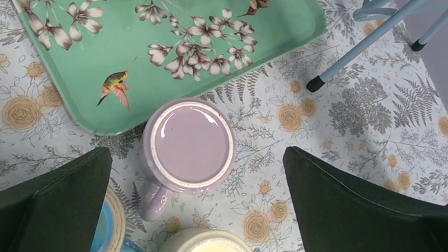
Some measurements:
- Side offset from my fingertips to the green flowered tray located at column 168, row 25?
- From here, 4.9 cm left.
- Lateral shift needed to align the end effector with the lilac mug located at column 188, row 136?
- Estimate: 1.4 cm left.
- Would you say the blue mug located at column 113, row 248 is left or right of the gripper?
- Left!
